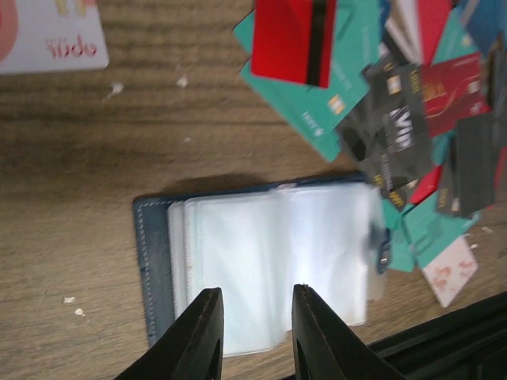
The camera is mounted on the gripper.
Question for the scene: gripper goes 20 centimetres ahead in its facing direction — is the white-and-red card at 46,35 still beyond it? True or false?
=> False
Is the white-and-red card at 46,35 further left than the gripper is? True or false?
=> True
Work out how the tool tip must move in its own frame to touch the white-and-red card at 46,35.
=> Left by 9.6 centimetres; up by 7.8 centimetres; forward by 8.4 centimetres
